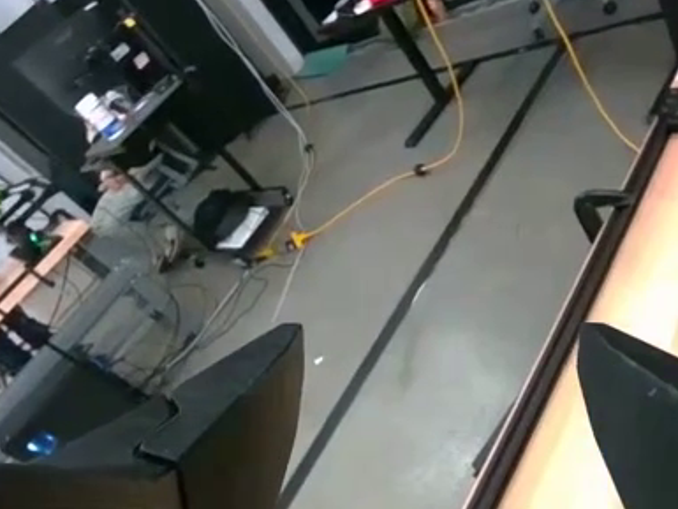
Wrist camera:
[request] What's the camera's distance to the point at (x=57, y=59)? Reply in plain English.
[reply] The z-distance from the camera to the point at (x=57, y=59) is 298 cm.
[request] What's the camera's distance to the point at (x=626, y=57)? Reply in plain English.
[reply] The z-distance from the camera to the point at (x=626, y=57) is 264 cm.
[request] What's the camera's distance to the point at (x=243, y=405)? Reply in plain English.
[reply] The z-distance from the camera to the point at (x=243, y=405) is 7 cm.
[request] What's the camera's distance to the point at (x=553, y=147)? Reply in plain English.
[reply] The z-distance from the camera to the point at (x=553, y=147) is 251 cm.
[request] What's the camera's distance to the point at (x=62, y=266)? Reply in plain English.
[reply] The z-distance from the camera to the point at (x=62, y=266) is 294 cm.
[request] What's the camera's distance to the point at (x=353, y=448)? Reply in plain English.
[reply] The z-distance from the camera to the point at (x=353, y=448) is 198 cm.
